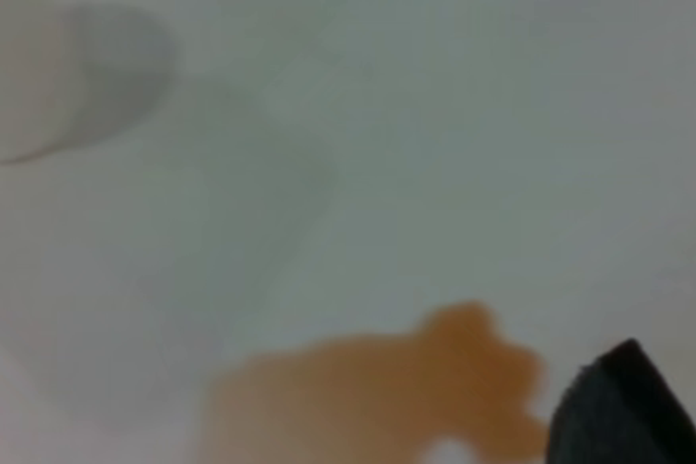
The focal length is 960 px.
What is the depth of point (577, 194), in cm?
28.7
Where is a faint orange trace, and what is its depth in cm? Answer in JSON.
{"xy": [317, 431], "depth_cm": 25.6}
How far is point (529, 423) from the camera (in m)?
0.249
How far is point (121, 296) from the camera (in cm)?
29.2
